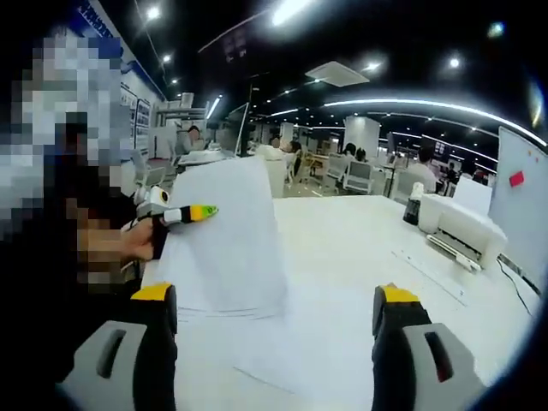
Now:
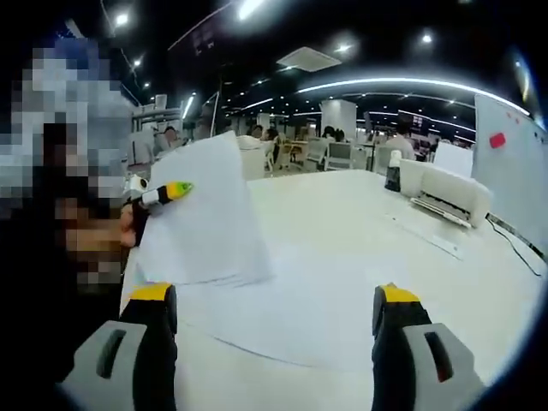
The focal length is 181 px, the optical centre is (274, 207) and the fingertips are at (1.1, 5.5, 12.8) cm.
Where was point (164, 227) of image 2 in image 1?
[185, 247]
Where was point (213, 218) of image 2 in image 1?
[237, 248]
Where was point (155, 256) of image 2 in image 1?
[173, 275]
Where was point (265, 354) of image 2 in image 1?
[275, 384]
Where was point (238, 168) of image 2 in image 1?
[266, 196]
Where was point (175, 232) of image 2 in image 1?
[196, 255]
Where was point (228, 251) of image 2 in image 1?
[249, 283]
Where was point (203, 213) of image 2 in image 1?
[227, 241]
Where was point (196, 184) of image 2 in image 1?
[221, 207]
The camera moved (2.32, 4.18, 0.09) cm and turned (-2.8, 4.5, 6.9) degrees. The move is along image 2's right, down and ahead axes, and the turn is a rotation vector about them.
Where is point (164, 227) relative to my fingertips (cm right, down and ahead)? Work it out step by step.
Same point in image 1: (185, 247)
Lens distortion: too large to triangulate
Depth ≈ 27.2 cm
Right of the camera ≈ -19.2 cm
Down from the camera ≈ 3.4 cm
Offset = (right, down, depth) - fingertips = (-19.2, 3.4, 27.2) - (1.1, 5.5, 12.8) = (-20.3, -2.1, 14.4) cm
Between the fingers? no
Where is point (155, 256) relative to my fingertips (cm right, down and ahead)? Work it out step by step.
Same point in image 1: (173, 275)
Lens distortion: too large to triangulate
Depth ≈ 24.1 cm
Right of the camera ≈ -19.6 cm
Down from the camera ≈ 8.0 cm
Offset = (right, down, depth) - fingertips = (-19.6, 8.0, 24.1) - (1.1, 5.5, 12.8) = (-20.7, 2.5, 11.3) cm
Between the fingers? no
